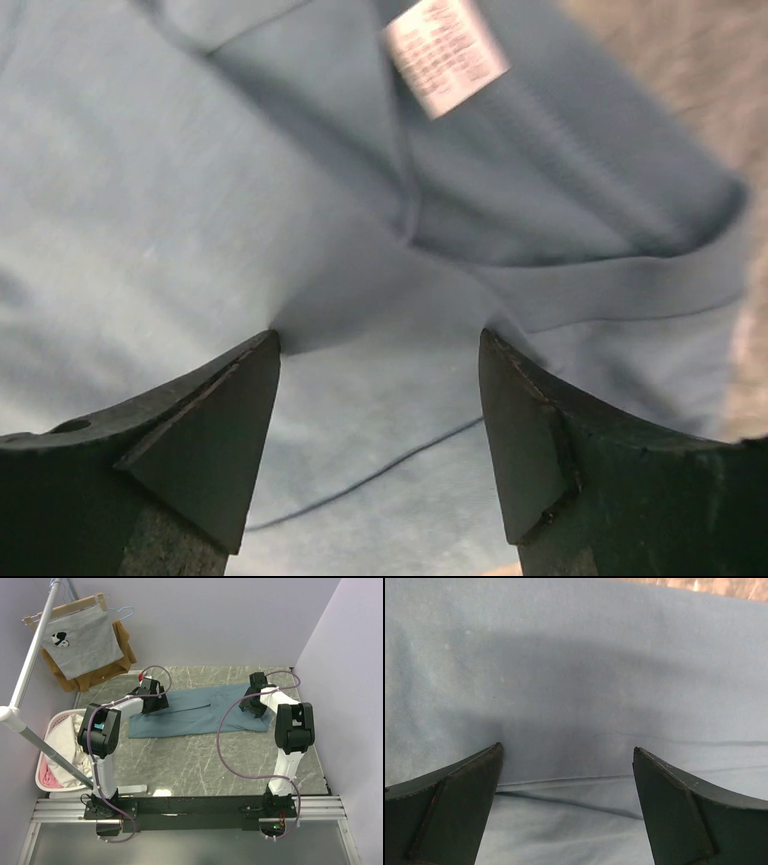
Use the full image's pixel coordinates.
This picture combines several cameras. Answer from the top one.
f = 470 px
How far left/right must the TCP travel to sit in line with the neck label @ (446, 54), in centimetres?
right by 1.9
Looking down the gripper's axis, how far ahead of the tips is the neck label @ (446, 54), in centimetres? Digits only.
4.4
